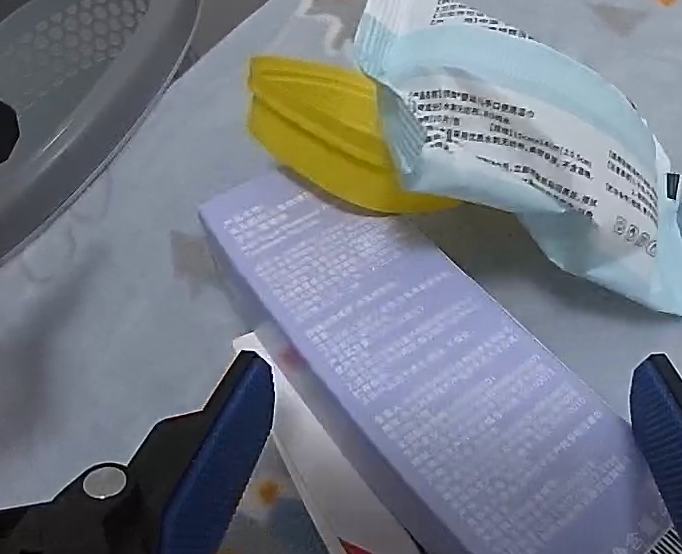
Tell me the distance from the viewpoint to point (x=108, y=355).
Point (x=108, y=355) has a depth from the camera of 7.8 in.
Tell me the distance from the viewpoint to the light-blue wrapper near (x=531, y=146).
The light-blue wrapper near (x=531, y=146) has a depth from the camera of 4.9 in.
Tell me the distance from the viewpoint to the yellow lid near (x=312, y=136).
The yellow lid near (x=312, y=136) has a depth from the camera of 6.0 in.
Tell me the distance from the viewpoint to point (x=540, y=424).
Point (x=540, y=424) has a depth from the camera of 4.6 in.
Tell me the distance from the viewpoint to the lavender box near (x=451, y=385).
The lavender box near (x=451, y=385) has a depth from the camera of 4.8 in.
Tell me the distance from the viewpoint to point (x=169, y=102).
Point (x=169, y=102) has a depth from the camera of 10.1 in.
